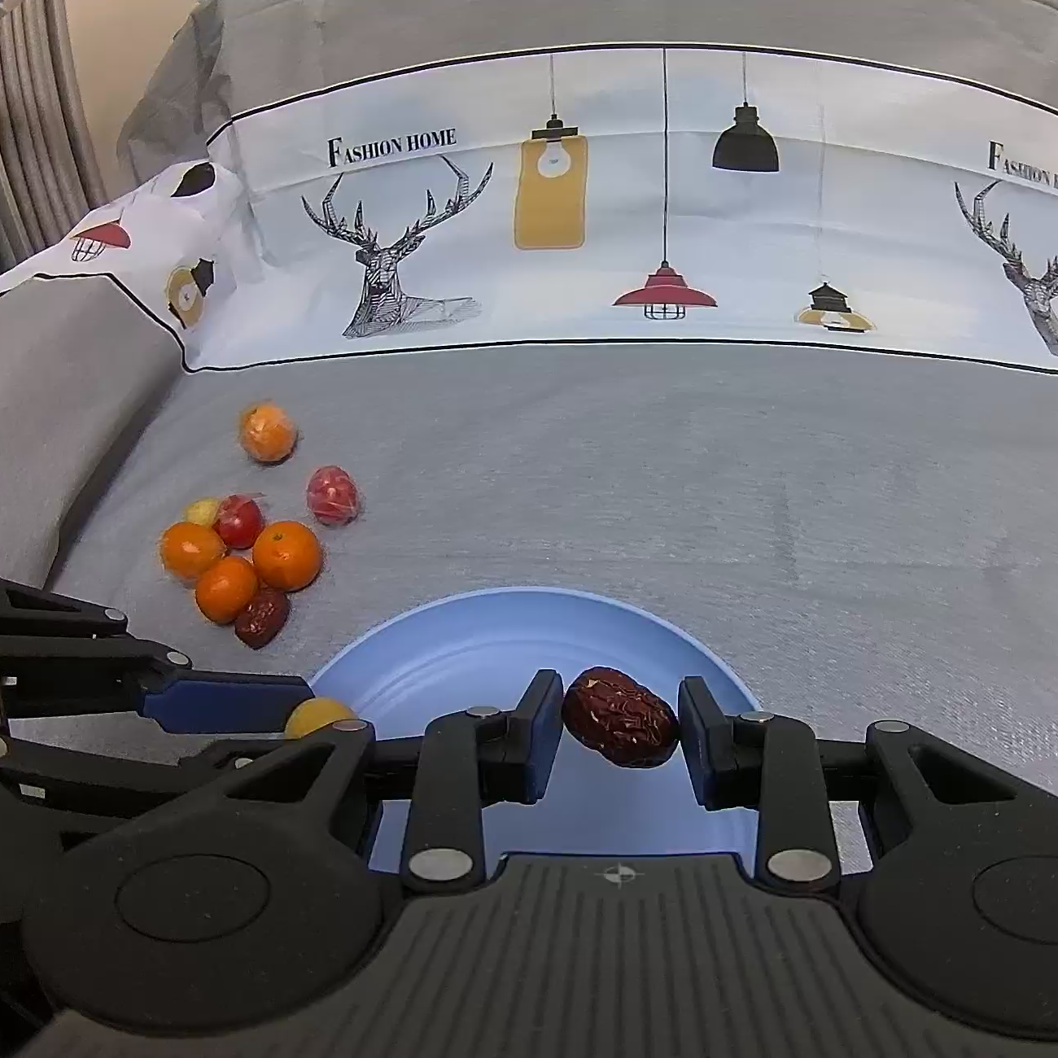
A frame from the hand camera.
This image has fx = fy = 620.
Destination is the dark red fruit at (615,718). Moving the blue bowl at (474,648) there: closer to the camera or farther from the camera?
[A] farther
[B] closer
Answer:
B
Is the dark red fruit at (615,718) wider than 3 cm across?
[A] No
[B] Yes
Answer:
A
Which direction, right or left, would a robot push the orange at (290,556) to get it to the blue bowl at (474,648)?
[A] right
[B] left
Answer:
A
